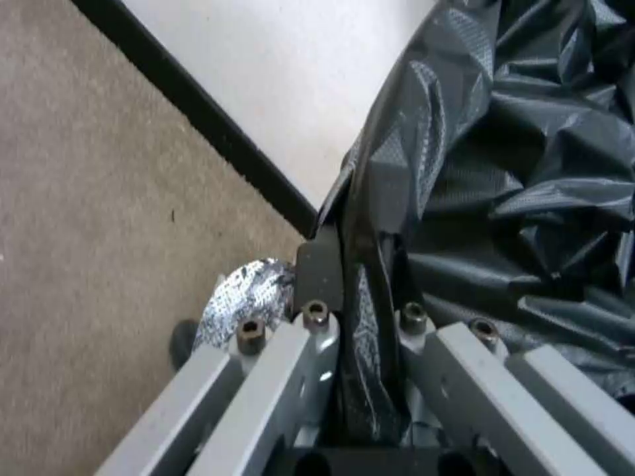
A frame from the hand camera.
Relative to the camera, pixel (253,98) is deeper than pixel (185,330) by 90 millimeters.
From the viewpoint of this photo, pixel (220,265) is 475 millimeters away.
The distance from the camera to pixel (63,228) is 357 millimeters.
